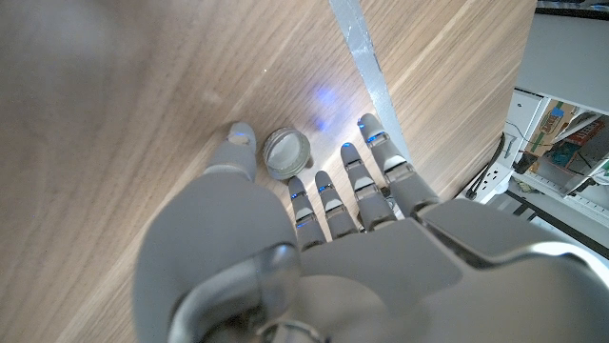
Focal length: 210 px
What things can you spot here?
I can see a grey robotic hand, a small round object, a wood-grain surface, a strip of silvery tape, and some equipment with cables on the right.
Can you tell if the cap located at (285, 152) is closer to the camera than point (240, 91)? Answer in JSON.
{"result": false}
Point (173, 147) is less than 60 millimeters from camera, true? Answer in JSON.
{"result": false}
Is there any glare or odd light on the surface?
Yes, there is a bluish-purple glow reflecting off the wood near the fingertips.
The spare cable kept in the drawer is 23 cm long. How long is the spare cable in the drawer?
23 cm
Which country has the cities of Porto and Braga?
Portugal
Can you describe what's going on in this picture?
A grey robotic hand reaches over a wood-grain surface, with its thumb and fingers around a small round object with a pale top. A strip of silvery tape runs across the surface, and some cluttered equipment is visible off to the right.
Report the depth value at point (453, 136). Report lengths in millimeters. Answer in JSON.
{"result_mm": 334}
Point (528, 81) is it farther from camera than point (140, 176)? Answer in JSON.
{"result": true}
